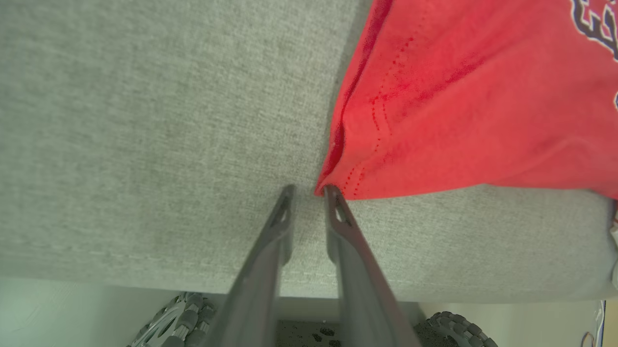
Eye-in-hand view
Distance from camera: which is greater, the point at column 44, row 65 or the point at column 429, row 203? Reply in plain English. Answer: The more distant is the point at column 429, row 203.
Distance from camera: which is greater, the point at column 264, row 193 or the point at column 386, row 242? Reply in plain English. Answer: The more distant is the point at column 386, row 242.
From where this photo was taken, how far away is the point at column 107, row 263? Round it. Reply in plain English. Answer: Estimated at 8 cm.
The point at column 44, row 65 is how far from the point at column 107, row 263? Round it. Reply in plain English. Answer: Roughly 6 cm in a straight line.
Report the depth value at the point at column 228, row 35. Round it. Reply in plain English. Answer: Roughly 7 cm.
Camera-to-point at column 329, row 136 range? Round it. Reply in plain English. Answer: 9 cm from the camera.
